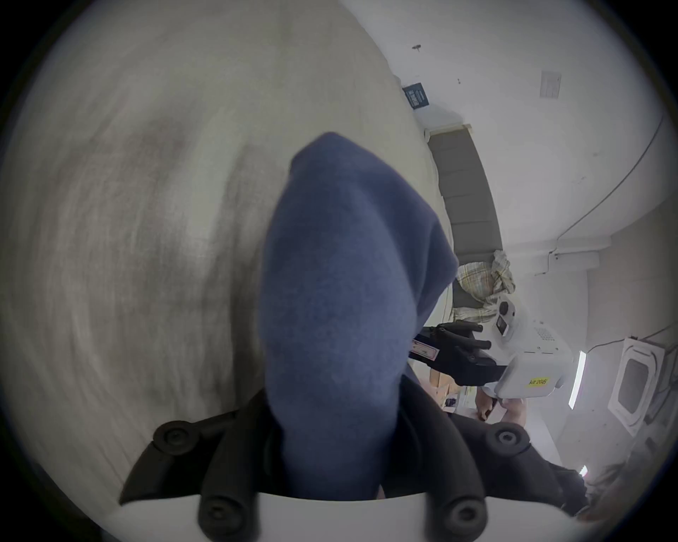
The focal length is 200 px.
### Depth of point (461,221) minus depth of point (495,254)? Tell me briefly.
Along the optical axis, point (461,221) is offset behind point (495,254) by 12.7cm.

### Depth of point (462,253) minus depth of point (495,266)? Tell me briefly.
Along the optical axis, point (462,253) is offset behind point (495,266) by 12.0cm.

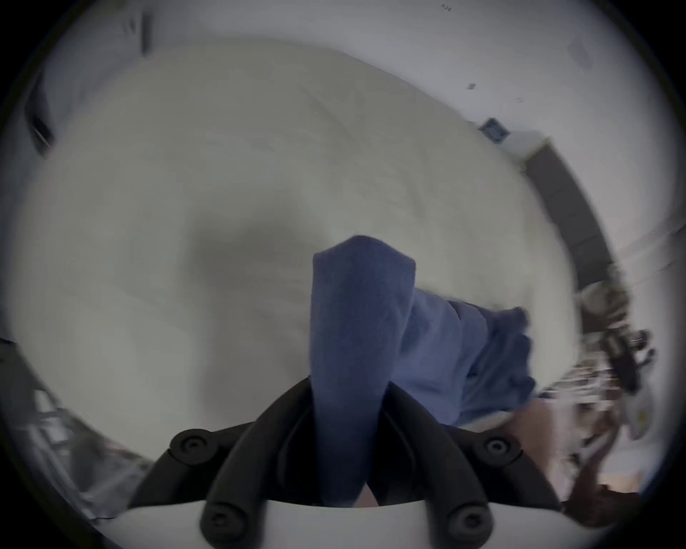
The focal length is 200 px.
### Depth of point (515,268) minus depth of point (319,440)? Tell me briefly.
Along the optical axis, point (515,268) is offset behind point (319,440) by 29.2cm.

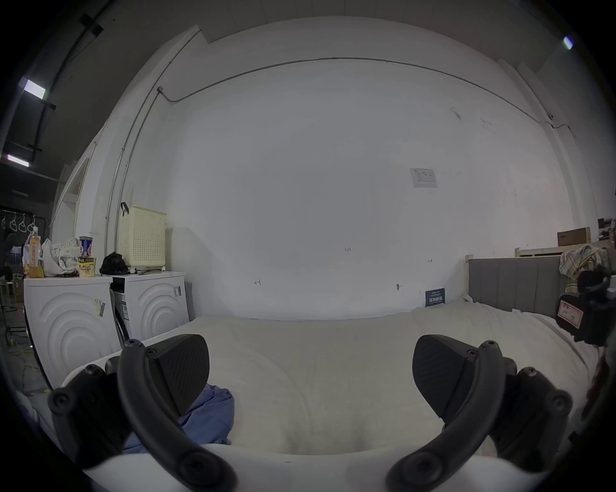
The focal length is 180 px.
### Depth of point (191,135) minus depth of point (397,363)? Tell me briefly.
Along the optical axis, point (191,135) is offset behind point (397,363) by 96.6cm.

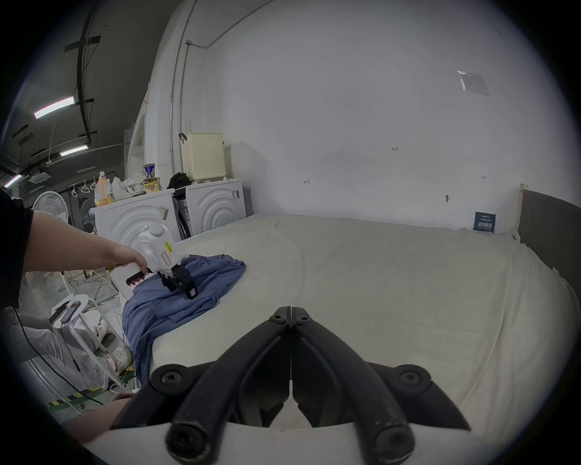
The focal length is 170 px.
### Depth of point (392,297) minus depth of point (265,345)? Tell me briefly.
Along the optical axis, point (392,297) is offset behind point (265,345) by 27.8cm.

